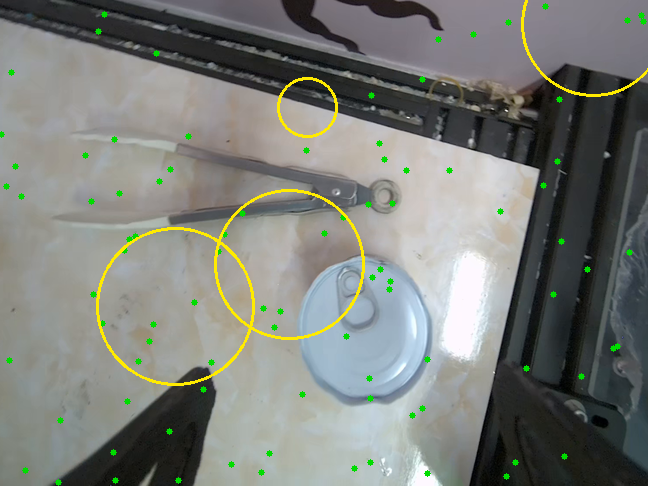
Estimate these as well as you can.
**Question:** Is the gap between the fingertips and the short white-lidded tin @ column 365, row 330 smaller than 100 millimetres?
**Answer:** Yes

